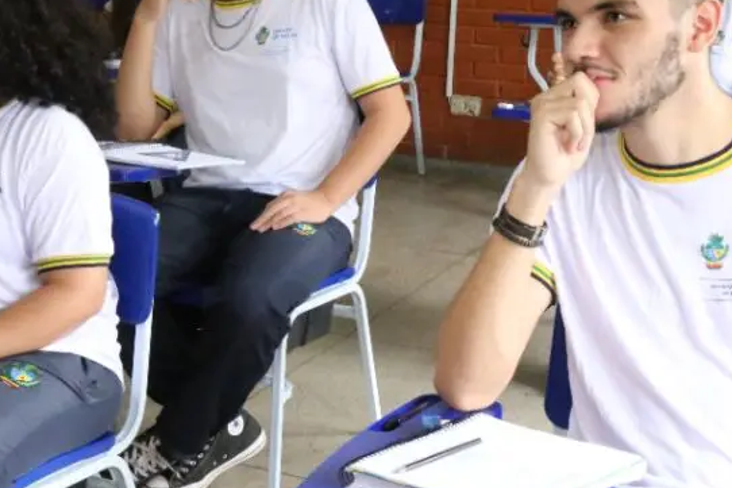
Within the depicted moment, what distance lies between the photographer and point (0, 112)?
2178 millimetres

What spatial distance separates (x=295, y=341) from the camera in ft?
9.69

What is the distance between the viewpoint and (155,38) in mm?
3242

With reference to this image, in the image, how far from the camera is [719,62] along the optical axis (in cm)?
351

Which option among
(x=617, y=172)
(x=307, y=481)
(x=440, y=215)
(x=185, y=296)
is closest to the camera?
(x=307, y=481)

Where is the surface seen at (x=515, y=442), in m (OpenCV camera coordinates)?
(0.16, 0.21, 1.52)

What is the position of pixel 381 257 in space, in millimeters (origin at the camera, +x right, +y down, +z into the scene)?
(50, 47, 4843)

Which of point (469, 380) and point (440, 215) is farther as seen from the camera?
point (440, 215)

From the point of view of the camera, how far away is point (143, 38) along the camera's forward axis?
3176mm

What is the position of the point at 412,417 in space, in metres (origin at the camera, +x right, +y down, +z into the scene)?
(0.05, 0.20, 1.69)

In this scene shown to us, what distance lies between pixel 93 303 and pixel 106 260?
69 mm

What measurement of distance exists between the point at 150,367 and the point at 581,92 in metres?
1.58

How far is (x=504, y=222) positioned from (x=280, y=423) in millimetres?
1285

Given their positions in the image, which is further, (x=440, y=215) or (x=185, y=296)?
(x=440, y=215)

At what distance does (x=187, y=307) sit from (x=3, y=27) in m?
0.98

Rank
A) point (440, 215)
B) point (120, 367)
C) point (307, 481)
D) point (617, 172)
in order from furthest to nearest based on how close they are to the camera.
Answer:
1. point (440, 215)
2. point (120, 367)
3. point (617, 172)
4. point (307, 481)

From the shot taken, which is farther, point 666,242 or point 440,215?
point 440,215

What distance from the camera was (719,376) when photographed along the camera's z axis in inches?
65.3

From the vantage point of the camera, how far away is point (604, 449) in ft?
4.95

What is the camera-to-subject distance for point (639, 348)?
169cm

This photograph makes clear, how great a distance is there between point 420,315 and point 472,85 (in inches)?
82.1

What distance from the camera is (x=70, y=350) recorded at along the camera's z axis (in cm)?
209

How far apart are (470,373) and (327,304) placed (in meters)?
1.27
